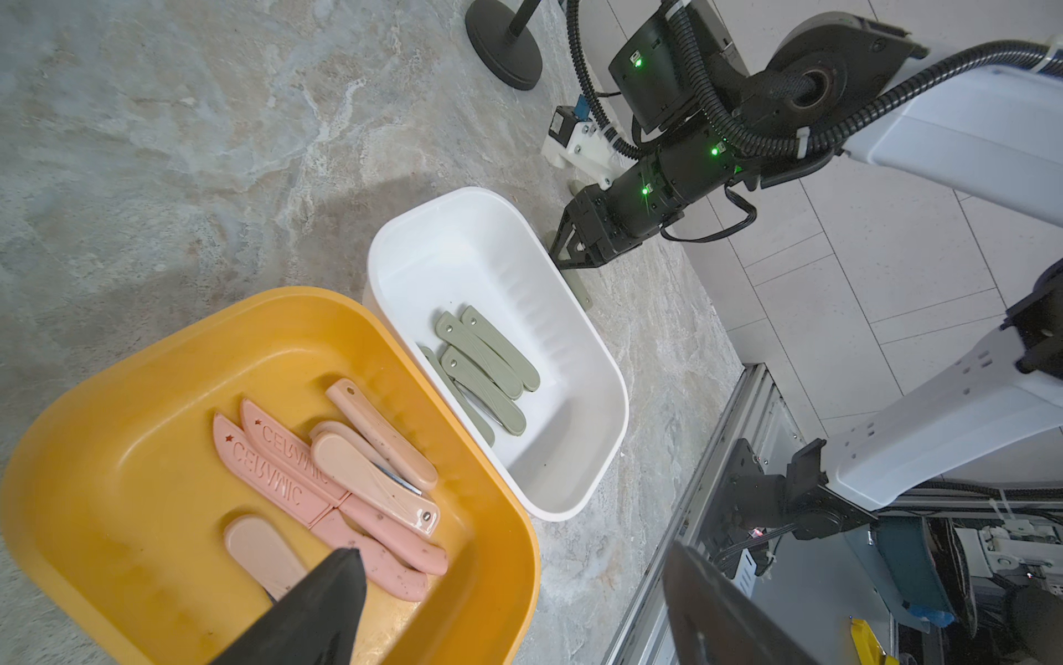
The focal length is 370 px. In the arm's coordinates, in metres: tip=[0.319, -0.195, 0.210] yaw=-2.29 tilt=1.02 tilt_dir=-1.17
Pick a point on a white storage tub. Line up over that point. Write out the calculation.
White storage tub: pixel (459, 252)
Where the gripper would land: (352, 530)
Offset right in the picture ≈ 0.059 m
Offset up in the picture ≈ 0.221 m
Picture right, in the arm's axes = (cos(yaw), sin(yaw)) = (cos(-2.29), sin(-2.29)) = (-0.659, -0.752)
Picture up, in the arm's axes = (-sin(yaw), cos(yaw)) = (0.752, -0.659)
Move = offset right × picture right + offset up × picture up = 0.059 × (-0.659, -0.752) + 0.221 × (0.752, -0.659) = (0.127, -0.190) m
New position = tip + move = (0.319, -0.195) + (0.127, -0.190) = (0.446, -0.385) m
Distance to move = √(0.127² + (-0.190)²) = 0.229 m
Lined up to begin with (within 0.02 m)? 0.229 ≥ 0.02, so no
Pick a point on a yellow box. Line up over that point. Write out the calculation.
Yellow box: pixel (123, 497)
Where the gripper would land: (352, 530)
Offset right in the picture ≈ -0.111 m
Offset up in the picture ≈ 0.016 m
Picture right, in the arm's axes = (cos(yaw), sin(yaw)) = (cos(-2.29), sin(-2.29)) = (-0.659, -0.752)
Picture up, in the arm's axes = (-sin(yaw), cos(yaw)) = (0.752, -0.659)
Move = offset right × picture right + offset up × picture up = -0.111 × (-0.659, -0.752) + 0.016 × (0.752, -0.659) = (0.085, 0.073) m
New position = tip + move = (0.319, -0.195) + (0.085, 0.073) = (0.404, -0.122) m
Distance to move = √(0.085² + 0.073²) = 0.112 m
Lined up to begin with (within 0.02 m)? 0.112 ≥ 0.02, so no
